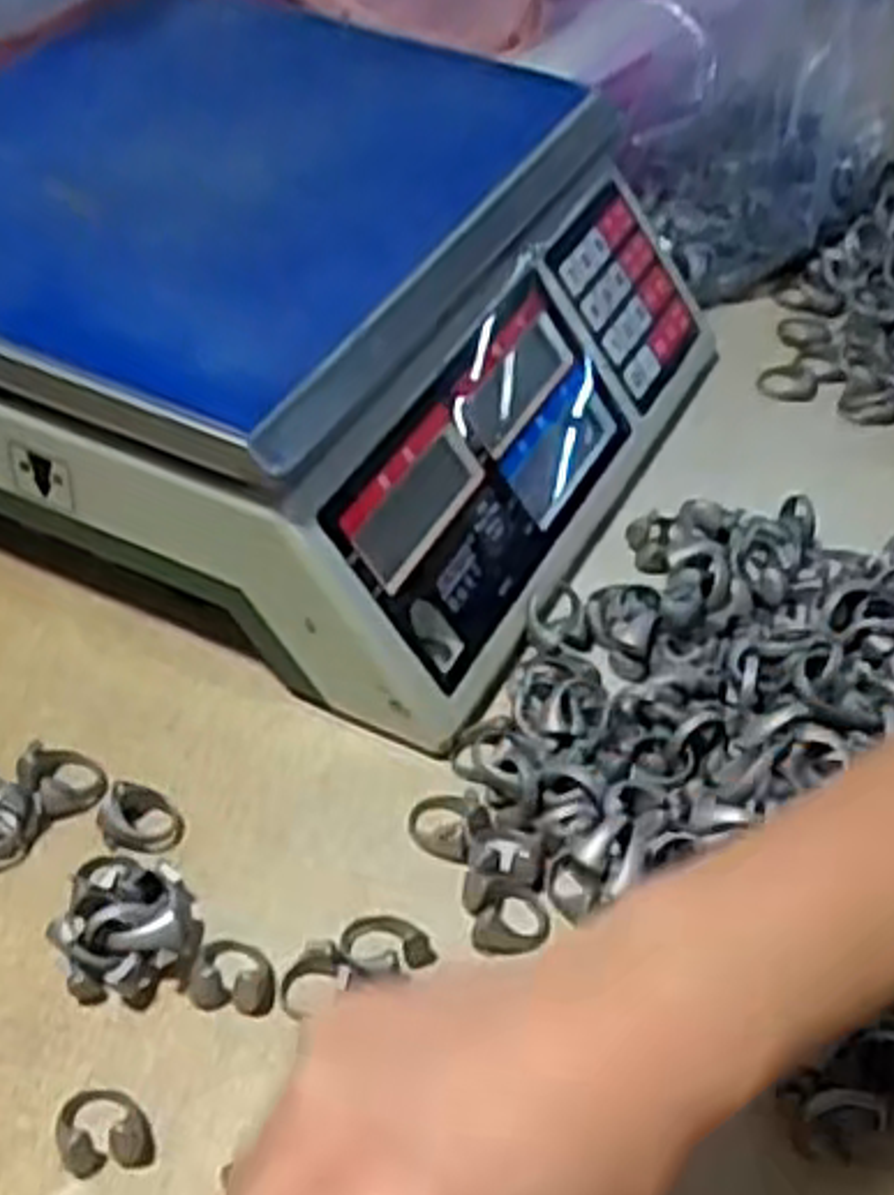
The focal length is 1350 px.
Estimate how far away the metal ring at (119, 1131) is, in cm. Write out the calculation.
Edges: (55, 1135), (154, 1135)
Physical size: about 2.6 cm
Size in the image = 154 - 55 = 99 px
Distance = focal length * physical size / size in the image = 1350 * 2.6 / 99 = 35.5 cm
